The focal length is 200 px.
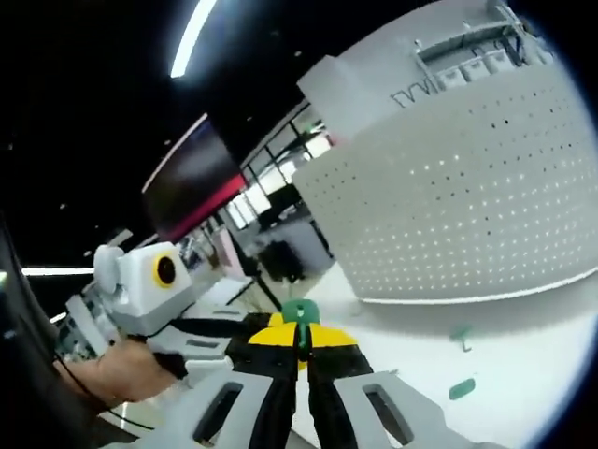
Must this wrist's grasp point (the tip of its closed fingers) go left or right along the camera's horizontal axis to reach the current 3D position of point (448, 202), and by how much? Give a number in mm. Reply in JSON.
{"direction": "right", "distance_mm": 213}

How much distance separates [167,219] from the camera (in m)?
0.760

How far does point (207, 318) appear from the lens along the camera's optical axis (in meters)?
0.141

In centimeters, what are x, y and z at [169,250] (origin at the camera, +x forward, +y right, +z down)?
(13.6, -11.0, 1.6)

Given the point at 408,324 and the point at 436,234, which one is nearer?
the point at 436,234

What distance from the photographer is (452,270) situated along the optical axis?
28.4 centimetres

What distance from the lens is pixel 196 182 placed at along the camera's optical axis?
0.670 m

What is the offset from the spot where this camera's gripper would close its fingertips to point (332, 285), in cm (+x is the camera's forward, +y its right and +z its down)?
(52.3, 8.9, 12.9)

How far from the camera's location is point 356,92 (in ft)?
7.069

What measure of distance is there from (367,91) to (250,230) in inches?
158.91

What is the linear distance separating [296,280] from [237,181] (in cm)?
234.4

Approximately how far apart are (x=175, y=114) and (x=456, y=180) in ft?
9.519

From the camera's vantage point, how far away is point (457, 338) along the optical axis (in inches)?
9.17

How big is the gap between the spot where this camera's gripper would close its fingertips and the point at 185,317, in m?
0.112

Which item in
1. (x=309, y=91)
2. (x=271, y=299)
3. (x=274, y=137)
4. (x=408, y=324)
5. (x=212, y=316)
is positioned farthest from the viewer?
(x=274, y=137)

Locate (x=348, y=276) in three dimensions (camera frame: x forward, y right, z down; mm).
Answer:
(480, 116, 113)

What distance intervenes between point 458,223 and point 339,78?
287.3 centimetres

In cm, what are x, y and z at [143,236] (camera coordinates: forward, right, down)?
(442.9, -466.4, 14.3)

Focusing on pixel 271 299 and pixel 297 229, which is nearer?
pixel 271 299

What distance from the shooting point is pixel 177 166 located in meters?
0.661

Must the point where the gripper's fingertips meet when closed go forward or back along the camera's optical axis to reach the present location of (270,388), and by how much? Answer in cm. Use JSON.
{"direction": "back", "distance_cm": 7.9}

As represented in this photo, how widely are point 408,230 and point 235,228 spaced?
537.5 centimetres

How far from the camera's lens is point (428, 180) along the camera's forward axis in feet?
0.815

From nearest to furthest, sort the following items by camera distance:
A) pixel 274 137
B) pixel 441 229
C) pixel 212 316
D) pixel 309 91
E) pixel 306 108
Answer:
pixel 212 316 < pixel 441 229 < pixel 309 91 < pixel 306 108 < pixel 274 137

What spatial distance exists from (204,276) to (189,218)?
400.0cm

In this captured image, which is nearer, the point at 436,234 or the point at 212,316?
the point at 212,316

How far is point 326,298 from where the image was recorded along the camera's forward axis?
0.597 meters
